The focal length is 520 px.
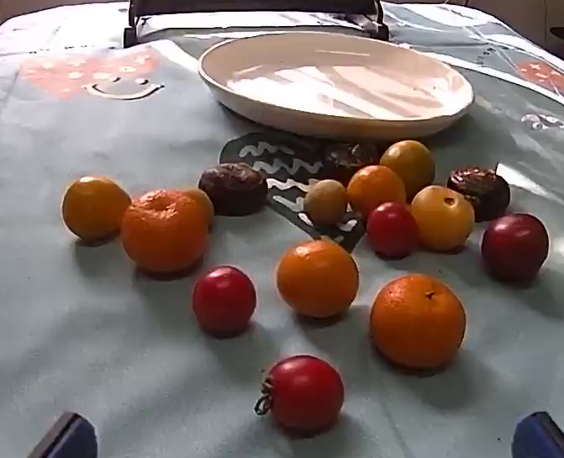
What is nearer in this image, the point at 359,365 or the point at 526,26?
the point at 359,365

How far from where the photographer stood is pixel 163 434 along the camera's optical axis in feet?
0.622

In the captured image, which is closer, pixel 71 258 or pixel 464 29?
pixel 71 258

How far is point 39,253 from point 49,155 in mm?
123

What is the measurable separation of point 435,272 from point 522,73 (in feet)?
1.483

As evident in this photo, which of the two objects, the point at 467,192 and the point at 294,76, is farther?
the point at 294,76

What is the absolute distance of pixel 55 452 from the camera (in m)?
0.089

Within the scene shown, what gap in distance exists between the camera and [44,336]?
0.752ft

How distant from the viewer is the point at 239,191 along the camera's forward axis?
0.315 metres

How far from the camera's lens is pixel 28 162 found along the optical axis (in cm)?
36.3

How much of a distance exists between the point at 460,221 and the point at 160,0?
56.7 cm

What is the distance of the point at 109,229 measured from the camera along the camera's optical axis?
0.286 meters

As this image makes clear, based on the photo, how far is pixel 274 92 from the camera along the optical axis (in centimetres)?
47.9

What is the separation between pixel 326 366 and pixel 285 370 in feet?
0.054

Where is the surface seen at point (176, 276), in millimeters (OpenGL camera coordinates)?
(-57, -25, -271)

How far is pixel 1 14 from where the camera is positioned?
3.608 ft

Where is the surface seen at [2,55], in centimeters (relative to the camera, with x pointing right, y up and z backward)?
(-35.9, 22.9, -56.9)
